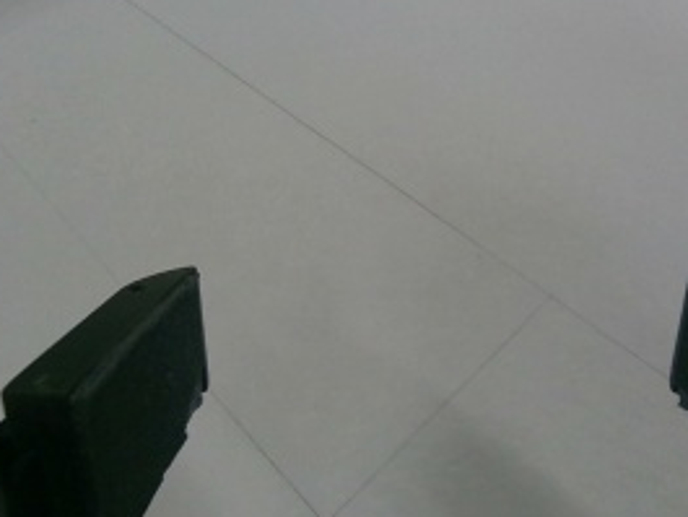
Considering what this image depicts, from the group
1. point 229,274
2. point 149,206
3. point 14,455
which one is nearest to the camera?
point 14,455

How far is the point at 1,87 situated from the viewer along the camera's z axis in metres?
0.26

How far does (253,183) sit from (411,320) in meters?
0.08

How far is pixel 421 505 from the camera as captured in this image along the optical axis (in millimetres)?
140

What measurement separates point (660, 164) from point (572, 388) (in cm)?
9.8

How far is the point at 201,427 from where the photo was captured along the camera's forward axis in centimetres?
15.9

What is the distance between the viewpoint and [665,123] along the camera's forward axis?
0.21m

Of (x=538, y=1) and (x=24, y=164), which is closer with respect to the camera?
(x=24, y=164)

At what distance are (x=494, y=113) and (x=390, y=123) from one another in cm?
4.2

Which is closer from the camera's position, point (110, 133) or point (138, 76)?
point (110, 133)

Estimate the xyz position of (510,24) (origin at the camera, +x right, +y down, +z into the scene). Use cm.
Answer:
(7.7, -10.9, 25.7)

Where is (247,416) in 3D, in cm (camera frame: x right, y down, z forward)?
(-2.6, 4.4, 15.9)

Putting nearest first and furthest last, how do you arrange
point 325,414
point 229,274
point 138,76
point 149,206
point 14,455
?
point 14,455 → point 325,414 → point 229,274 → point 149,206 → point 138,76

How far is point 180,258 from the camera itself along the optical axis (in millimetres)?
195

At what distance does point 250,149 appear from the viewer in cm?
22.4

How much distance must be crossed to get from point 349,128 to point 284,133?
0.085 ft

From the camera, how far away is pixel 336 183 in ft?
0.68

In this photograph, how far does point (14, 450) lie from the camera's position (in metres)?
0.07

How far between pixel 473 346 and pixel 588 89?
0.425ft

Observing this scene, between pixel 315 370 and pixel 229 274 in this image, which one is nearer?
pixel 315 370

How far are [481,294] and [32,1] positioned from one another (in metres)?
0.28

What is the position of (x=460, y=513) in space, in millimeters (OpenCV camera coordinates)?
(29, 63, 138)

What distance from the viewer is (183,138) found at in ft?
0.76
